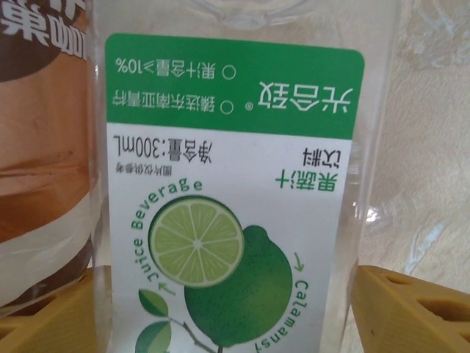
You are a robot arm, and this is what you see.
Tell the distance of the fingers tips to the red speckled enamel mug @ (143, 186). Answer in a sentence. I can't spot any red speckled enamel mug.
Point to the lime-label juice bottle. (235, 184)
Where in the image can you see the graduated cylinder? I can't tell, because I don't see any graduated cylinder.
